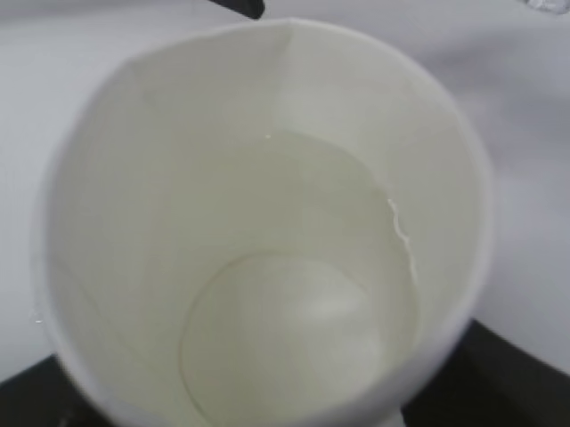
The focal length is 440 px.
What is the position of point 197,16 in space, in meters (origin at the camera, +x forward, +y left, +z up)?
(0.340, 0.069, 0.140)

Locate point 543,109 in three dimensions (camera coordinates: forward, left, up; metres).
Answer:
(0.243, -0.142, 0.048)

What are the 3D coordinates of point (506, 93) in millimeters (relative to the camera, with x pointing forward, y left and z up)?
(254, -126, 60)

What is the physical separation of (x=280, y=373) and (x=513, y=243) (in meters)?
0.116

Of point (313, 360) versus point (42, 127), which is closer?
point (313, 360)

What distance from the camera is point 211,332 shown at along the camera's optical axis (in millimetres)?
164

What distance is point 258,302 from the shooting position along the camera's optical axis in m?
0.168

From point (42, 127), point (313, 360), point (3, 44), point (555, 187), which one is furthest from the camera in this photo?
point (3, 44)

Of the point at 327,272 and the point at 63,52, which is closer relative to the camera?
the point at 327,272

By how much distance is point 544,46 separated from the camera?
279mm

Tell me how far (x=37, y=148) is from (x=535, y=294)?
0.265 m

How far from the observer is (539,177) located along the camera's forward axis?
21.4cm

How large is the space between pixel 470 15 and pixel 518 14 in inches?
1.26

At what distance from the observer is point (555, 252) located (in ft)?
0.617

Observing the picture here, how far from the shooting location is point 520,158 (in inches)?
8.75

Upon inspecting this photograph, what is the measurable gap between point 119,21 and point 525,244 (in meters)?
0.319

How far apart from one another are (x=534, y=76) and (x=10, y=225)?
0.985 ft

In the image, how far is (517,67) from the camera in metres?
0.268

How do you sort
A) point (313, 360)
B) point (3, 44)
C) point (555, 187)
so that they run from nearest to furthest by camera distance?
1. point (313, 360)
2. point (555, 187)
3. point (3, 44)

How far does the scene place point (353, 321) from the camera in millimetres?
163

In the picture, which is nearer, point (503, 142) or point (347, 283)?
point (347, 283)

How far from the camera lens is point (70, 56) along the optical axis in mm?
315

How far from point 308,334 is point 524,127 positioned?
165 mm
